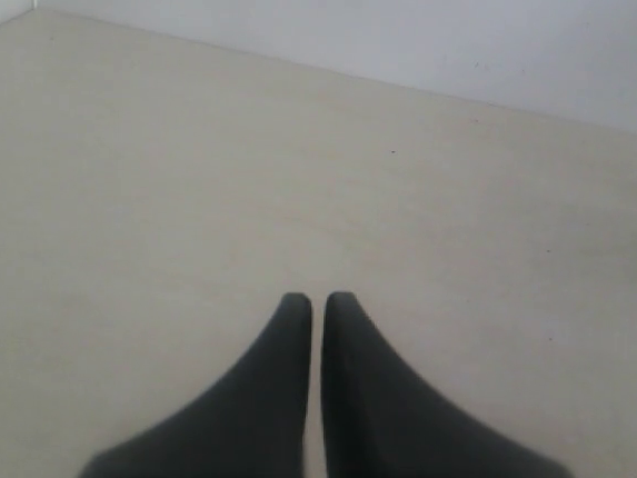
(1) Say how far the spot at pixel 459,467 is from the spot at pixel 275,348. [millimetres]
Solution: 41 millimeters.
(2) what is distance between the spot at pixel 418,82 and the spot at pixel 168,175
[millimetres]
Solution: 361 millimeters.
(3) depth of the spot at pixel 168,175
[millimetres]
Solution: 455 millimeters.
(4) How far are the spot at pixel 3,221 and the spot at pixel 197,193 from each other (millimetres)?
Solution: 135 millimeters.
